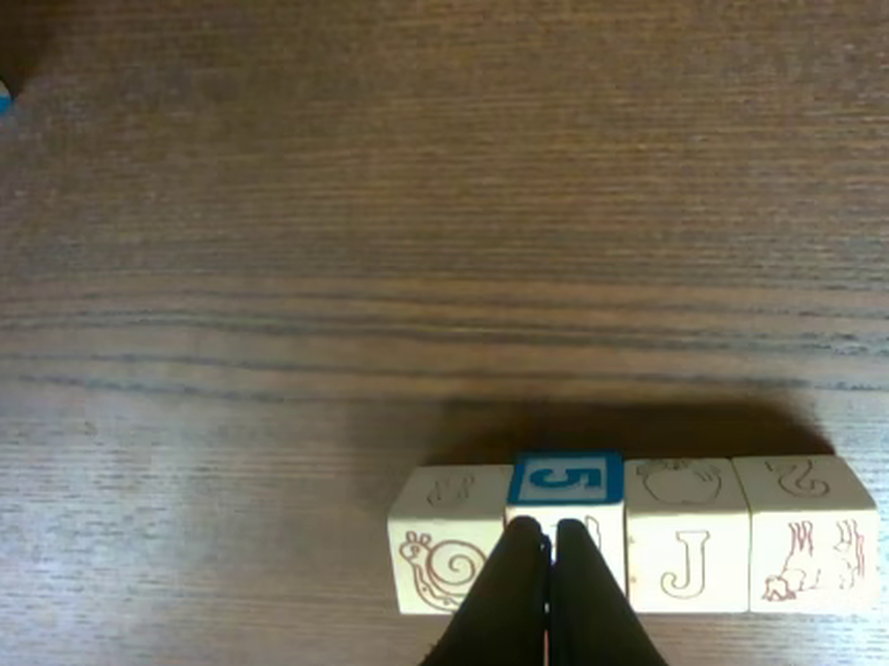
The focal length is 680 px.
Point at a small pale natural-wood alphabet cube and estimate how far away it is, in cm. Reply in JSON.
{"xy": [813, 507], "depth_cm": 16.2}
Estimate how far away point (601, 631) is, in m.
0.06
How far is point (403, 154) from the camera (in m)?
0.18
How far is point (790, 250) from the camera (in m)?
0.18
